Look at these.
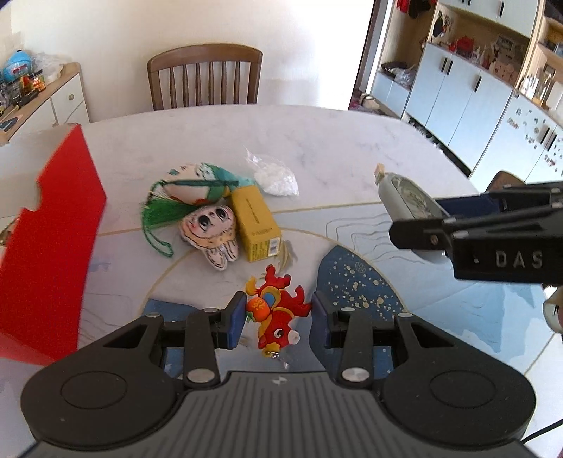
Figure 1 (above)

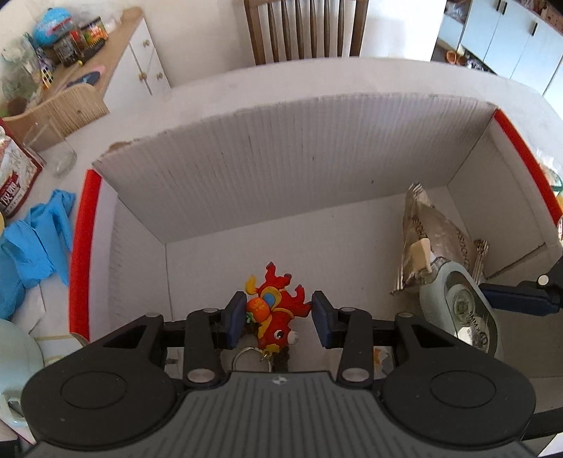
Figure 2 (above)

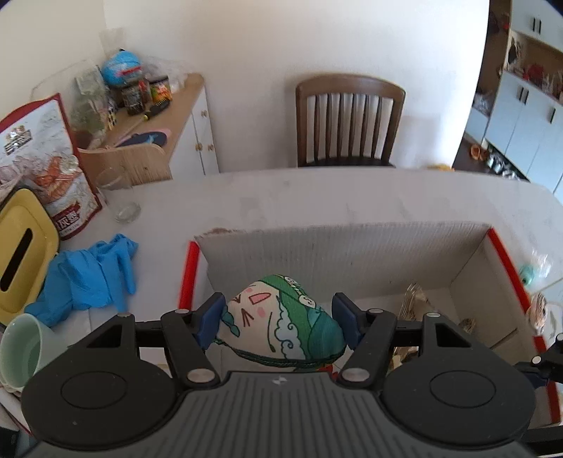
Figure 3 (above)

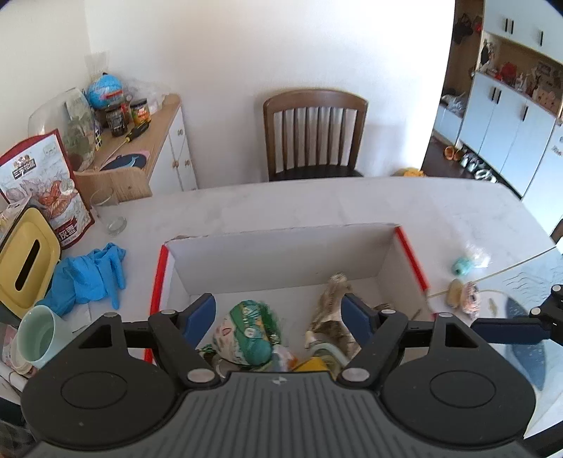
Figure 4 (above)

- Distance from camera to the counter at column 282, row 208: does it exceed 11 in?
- yes
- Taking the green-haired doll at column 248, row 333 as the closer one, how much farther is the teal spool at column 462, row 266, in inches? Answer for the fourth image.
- The depth offset of the teal spool at column 462, row 266 relative to the green-haired doll at column 248, row 333 is 4.3 in.
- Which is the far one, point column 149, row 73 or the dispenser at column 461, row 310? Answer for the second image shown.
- Of point column 149, row 73 and the dispenser at column 461, row 310, the more distant from the viewpoint is point column 149, row 73.
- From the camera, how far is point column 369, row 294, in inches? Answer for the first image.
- In camera coordinates, point column 369, row 294 has a depth of 9.3 in.
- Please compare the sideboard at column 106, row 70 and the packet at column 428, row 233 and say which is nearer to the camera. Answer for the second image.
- In the depth comparison of the sideboard at column 106, row 70 and the packet at column 428, row 233, the closer one is the packet.
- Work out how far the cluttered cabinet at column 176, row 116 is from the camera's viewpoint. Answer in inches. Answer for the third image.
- The distance from the camera to the cluttered cabinet at column 176, row 116 comes out to 23.4 in.
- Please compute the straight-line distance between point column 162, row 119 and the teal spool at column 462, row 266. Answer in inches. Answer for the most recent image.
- Point column 162, row 119 and the teal spool at column 462, row 266 are 36.5 in apart.
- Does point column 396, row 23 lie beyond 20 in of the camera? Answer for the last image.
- yes
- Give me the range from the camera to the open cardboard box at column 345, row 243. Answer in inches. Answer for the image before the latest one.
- The open cardboard box at column 345, row 243 sits 8.4 in from the camera.
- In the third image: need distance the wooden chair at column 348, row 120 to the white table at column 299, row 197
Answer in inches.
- In the real scene, the wooden chair at column 348, row 120 and the white table at column 299, row 197 are separated by 29.9 in, point to point.
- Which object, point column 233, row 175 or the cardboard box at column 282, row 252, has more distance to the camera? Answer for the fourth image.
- Comparing the cardboard box at column 282, row 252 and point column 233, row 175, the more distant object is point column 233, row 175.
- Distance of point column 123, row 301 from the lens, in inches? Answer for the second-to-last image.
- Point column 123, row 301 lies at roughly 10.4 in from the camera.
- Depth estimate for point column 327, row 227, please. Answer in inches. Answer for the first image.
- The z-distance from the camera to point column 327, row 227 is 11.3 in.
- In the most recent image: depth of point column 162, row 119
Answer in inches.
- The distance from the camera to point column 162, row 119 is 30.5 in.
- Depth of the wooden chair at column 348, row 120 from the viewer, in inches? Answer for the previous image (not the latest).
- From where the picture was taken, the wooden chair at column 348, row 120 is about 38.6 in away.
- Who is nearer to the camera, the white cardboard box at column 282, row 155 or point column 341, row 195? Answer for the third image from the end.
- Looking at the white cardboard box at column 282, row 155 and point column 341, row 195, the camera sits closer to the white cardboard box at column 282, row 155.
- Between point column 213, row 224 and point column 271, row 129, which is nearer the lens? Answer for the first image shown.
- Checking point column 271, row 129 against point column 213, row 224, the one with less depth is point column 213, row 224.
